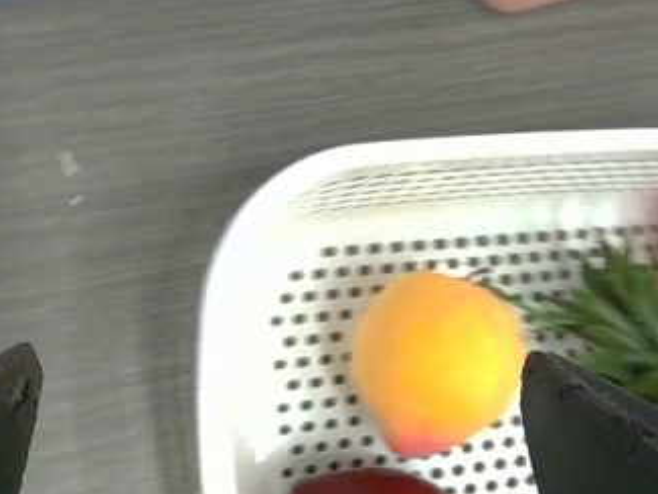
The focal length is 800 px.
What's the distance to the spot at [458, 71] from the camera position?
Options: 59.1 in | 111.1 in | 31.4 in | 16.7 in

16.7 in

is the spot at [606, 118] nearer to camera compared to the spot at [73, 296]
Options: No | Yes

No

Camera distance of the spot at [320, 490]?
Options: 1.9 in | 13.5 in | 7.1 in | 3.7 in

13.5 in

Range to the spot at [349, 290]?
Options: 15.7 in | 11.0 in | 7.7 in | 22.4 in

15.7 in

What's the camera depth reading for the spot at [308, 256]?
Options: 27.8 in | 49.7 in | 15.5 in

15.5 in

